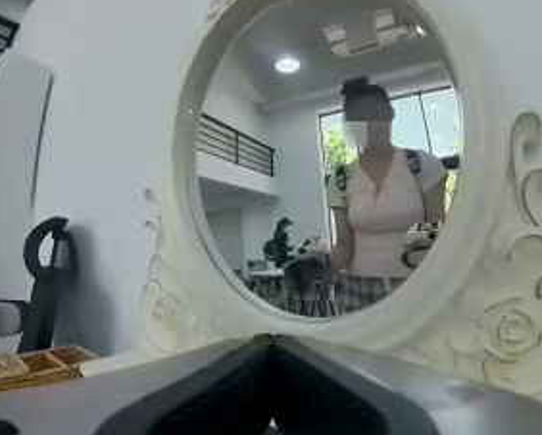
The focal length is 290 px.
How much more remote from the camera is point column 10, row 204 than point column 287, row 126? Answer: ~51.1 centimeters
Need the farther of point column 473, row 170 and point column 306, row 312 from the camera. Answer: point column 306, row 312
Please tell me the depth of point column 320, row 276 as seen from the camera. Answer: ~40.6 centimeters
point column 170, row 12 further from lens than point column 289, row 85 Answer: yes
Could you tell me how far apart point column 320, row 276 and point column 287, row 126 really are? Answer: ~24.3 centimeters
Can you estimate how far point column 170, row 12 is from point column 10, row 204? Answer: ~101.3 centimeters
